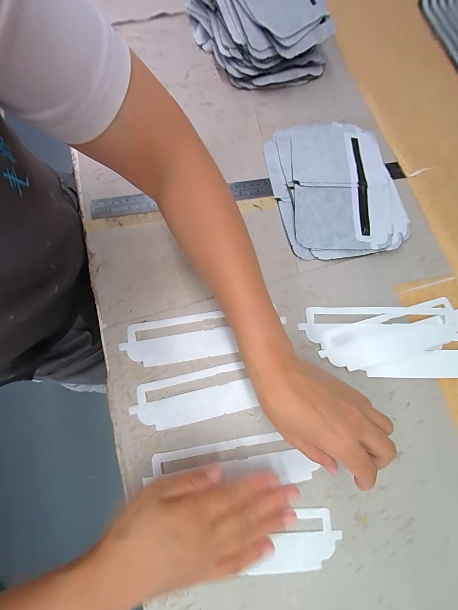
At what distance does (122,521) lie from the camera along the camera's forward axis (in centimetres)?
19.3

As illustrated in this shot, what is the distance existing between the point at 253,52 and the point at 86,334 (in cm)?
49.3

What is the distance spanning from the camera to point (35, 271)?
8.55 inches

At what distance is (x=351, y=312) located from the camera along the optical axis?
0.284 m

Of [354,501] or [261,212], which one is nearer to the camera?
[354,501]

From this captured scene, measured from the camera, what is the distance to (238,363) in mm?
271

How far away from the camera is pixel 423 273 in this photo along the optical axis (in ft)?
1.015

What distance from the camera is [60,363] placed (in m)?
0.374

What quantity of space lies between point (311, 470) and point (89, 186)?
44.7 cm

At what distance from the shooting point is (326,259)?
0.308m

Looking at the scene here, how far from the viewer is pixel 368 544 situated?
0.239 meters

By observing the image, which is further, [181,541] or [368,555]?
[368,555]

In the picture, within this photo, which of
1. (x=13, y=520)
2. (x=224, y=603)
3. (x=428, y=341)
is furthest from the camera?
(x=13, y=520)

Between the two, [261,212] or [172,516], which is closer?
[172,516]

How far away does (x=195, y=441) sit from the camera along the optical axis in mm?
253

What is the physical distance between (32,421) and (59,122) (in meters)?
1.302

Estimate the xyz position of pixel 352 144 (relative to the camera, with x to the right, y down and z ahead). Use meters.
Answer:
(0.182, -0.236, 0.343)

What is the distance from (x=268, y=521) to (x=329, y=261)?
0.289 metres

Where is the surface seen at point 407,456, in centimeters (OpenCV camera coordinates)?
(19.9, 16.9, 25.9)

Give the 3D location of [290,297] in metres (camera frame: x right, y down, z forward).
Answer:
(0.078, -0.009, 0.294)

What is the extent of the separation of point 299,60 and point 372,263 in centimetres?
33.3

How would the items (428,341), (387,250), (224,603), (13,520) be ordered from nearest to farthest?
1. (224,603)
2. (428,341)
3. (387,250)
4. (13,520)

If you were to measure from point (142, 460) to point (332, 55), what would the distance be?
64.5 centimetres
